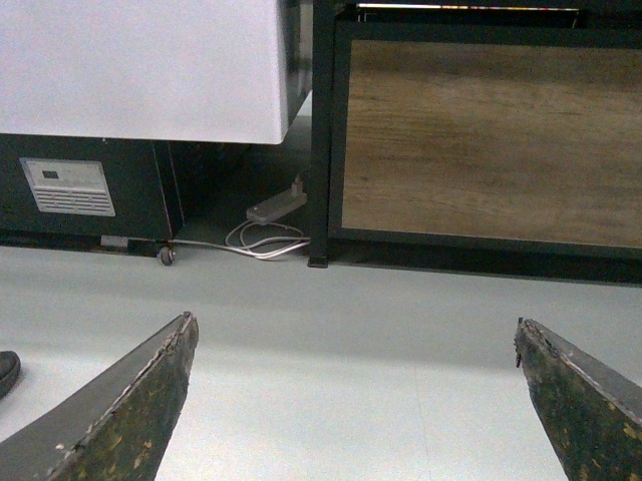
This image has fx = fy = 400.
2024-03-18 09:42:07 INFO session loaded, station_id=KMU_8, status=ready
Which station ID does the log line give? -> KMU_8
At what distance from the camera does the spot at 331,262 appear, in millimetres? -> 1050
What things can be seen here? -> Gripper fingers, wood-grain panel, white panel, black frame, power strip, cable, caster wheel, labelled dark box
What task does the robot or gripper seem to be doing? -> No clear task can be seen, as the gripper is open with nothing between its fingers.
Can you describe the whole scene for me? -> The view looks across a pale, smooth floor toward black-framed furniture, with a wood-grain panel on the right and a white panel on the left. A grey power strip and a pale cable lie on the floor between them. Two dark, rough-textured gripper fingers reach in from the bottom corners.
